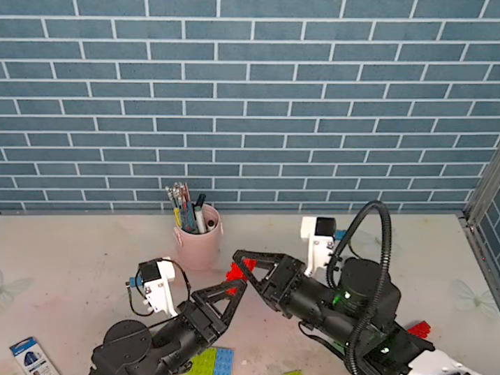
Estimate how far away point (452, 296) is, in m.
1.089
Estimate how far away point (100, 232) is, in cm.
120.3
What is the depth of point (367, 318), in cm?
57.7
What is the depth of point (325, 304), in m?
0.664
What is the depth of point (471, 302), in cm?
109.0
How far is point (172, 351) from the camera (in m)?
0.665
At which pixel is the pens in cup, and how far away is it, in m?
(187, 214), 1.036 m
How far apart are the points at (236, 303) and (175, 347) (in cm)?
11.5
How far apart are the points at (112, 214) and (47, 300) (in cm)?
29.8
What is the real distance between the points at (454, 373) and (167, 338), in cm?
34.2
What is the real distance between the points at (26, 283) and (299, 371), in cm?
60.0
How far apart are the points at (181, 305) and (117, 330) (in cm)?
9.6
